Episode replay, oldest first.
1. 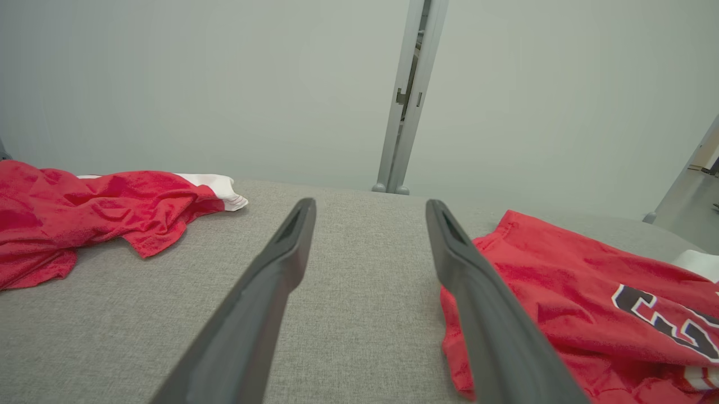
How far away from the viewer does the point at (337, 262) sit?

283 mm

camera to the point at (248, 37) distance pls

597 mm

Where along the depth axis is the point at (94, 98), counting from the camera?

624 mm

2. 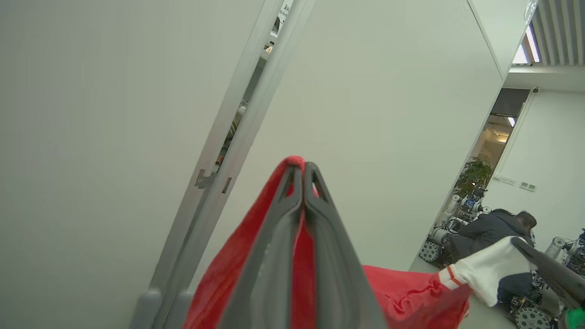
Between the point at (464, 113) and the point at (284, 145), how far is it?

802 mm

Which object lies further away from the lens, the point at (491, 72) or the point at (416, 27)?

the point at (491, 72)

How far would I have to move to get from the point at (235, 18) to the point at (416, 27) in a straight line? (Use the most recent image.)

492 mm

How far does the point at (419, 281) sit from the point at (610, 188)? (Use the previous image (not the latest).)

965 mm

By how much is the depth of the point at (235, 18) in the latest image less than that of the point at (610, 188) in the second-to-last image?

492 mm

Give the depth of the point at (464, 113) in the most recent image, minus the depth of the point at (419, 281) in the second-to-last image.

583 mm

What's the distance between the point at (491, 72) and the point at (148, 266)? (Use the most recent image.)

1325 mm

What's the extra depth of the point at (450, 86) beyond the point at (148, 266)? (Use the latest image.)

329 mm

